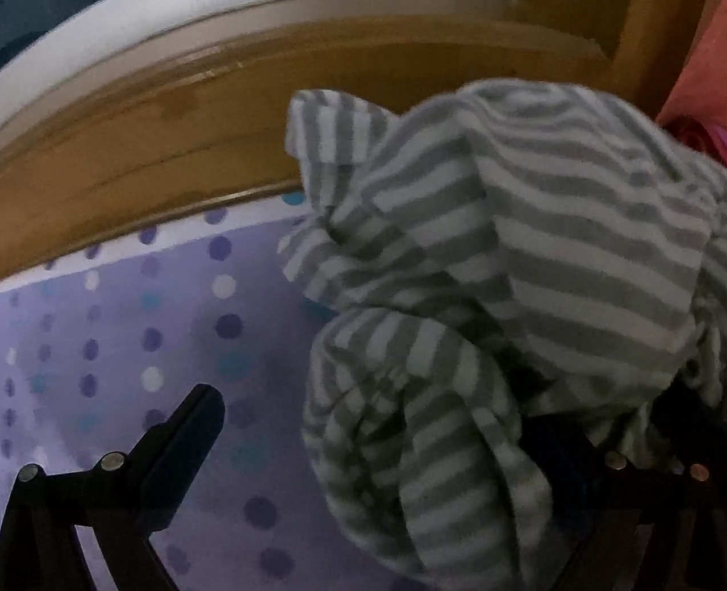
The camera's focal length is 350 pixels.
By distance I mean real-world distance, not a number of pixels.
What is the distance between the point at column 70, row 283 and the point at column 519, row 317, measured point to point?

22.9 centimeters.

Which lies at a shorter distance from the camera: the point at column 408, row 22 or the point at column 70, row 283?

The point at column 408, row 22.

camera to the point at column 321, row 567 longer than camera to the point at column 304, row 55? Yes or no?

No.

So how far away from us is the point at column 400, row 399 in this picture?

9.8 centimeters.

what is distance of the point at column 519, row 317 to the camera

7.7 centimeters.

Kindly provide the distance between the point at column 400, row 399 and the point at column 304, row 55.

15.3 centimeters.

Tell me the distance from the viewpoint to the point at column 435, row 531.

7.3 centimeters.

